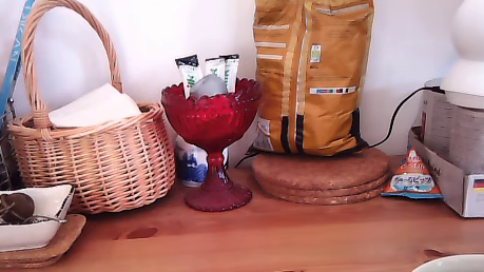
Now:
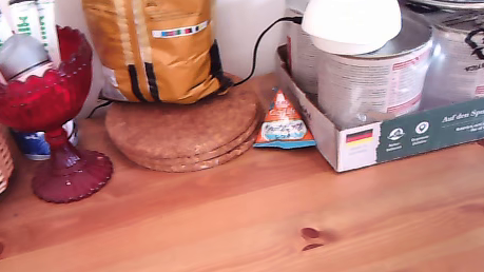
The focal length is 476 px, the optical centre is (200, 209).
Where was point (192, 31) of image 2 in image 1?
[342, 91]
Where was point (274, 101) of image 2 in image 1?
[406, 157]
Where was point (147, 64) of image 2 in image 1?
[298, 116]
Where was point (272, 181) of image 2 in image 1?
[398, 219]
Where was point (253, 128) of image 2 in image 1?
[383, 180]
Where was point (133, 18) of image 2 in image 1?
[296, 78]
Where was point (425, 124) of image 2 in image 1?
out of view
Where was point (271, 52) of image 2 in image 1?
[405, 131]
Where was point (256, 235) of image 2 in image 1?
[379, 249]
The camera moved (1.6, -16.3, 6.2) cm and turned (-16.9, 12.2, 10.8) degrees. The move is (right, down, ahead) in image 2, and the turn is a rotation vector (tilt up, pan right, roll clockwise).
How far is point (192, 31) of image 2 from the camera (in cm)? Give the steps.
In image 1: (342, 91)
Lens distortion: small
With the camera's turn undone = (342, 91) rotated by (16.9, -12.2, -10.8) degrees = (207, -85)
Shift in y = -85 − 31 = -116 px
Pixels from centre = -85 − 209 = -294 px
Depth = (focal length × move down − pixels from centre × move ahead) / shift = (476 × (-16.3) − (-294) × 6.2) / (-116) = (-7758.8 − (-1822.8)) / (-116) = -5936 / (-116) = 51.2 cm
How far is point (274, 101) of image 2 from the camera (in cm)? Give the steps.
In image 1: (406, 157)
Lens distortion: small
With the camera's turn undone = (406, 157) rotated by (16.9, -12.2, -10.8) degrees = (280, -16)
Shift in y = -16 − 101 = -117 px
Pixels from centre = -16 − 209 = -225 px
Depth = (focal length × move down − pixels from centre × move ahead) / shift = (476 × (-16.3) − (-225) × 6.2) / (-117) = (-7758.8 − (-1395)) / (-117) = -6363.8 / (-117) = 54.4 cm
